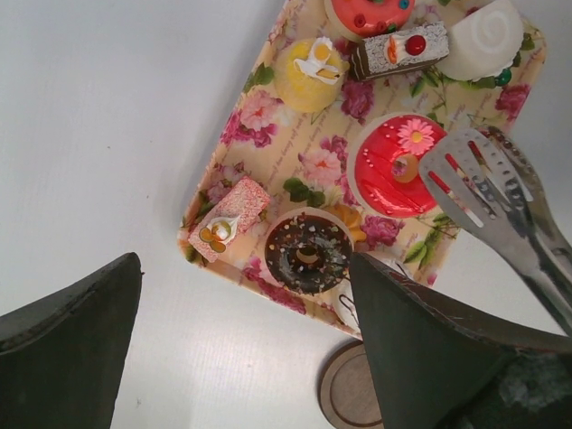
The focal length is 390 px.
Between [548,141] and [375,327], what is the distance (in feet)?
1.103

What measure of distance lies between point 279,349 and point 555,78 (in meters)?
0.340

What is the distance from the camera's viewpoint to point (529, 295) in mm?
381

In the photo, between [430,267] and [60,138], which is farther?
[430,267]

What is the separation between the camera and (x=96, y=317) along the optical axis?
99 mm

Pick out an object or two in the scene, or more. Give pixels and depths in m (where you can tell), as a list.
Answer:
- chocolate donut (307, 253): 0.292 m
- floral tray (263, 116): 0.311 m
- red pastry (389, 173)

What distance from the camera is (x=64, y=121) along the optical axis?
28.4 centimetres

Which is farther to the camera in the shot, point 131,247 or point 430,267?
point 430,267

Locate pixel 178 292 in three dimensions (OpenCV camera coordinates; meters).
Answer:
(-0.090, 0.064, 0.315)

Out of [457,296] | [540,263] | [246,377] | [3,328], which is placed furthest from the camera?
[457,296]

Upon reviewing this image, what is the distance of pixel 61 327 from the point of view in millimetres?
80

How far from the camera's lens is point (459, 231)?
0.341 meters

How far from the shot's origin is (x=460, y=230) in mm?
361

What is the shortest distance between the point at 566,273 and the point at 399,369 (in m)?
0.157

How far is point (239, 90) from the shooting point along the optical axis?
0.309 m

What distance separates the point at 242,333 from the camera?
0.329 m

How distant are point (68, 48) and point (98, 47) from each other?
2.3 cm

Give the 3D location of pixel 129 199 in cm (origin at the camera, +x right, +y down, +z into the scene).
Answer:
(-12.5, -1.2, 30.0)
